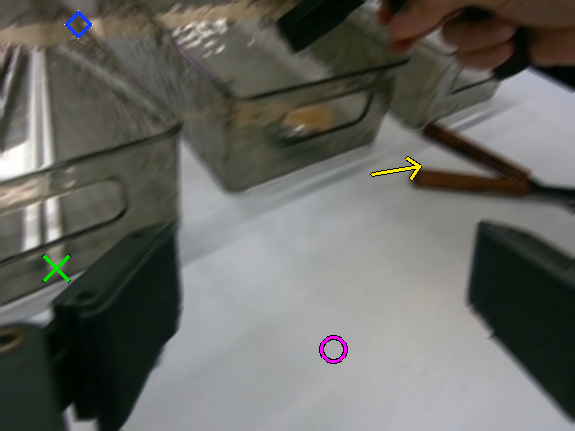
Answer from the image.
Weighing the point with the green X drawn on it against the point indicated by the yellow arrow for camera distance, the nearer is the point with the green X drawn on it.
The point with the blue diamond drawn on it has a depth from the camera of 258mm.
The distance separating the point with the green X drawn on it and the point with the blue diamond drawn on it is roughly 165mm.
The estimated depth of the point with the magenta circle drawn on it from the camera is 207mm.
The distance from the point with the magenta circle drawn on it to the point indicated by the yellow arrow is 189mm.
